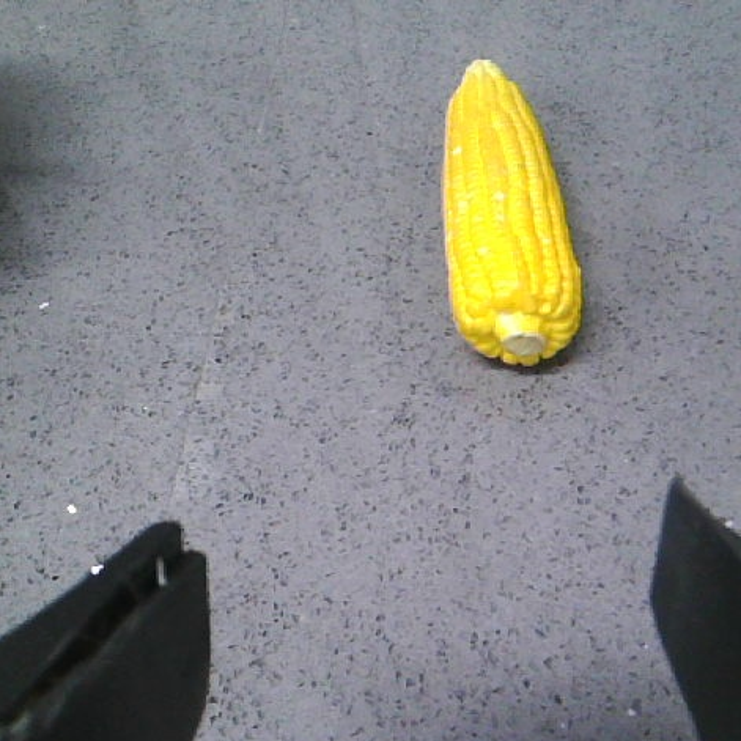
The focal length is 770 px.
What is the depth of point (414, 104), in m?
0.42
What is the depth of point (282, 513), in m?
0.28
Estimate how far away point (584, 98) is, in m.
0.42
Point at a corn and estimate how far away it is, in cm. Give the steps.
Pixel: (515, 274)
Edges: (445, 218), (564, 207)
Size in pixels = sqrt((564 - 445)^2 + (218 - 207)^2) = 120 px
Actual size: about 4.8 cm
Depth = focal length * actual size / size in pixels = 770 * 4.8 / 120 = 30.8 cm
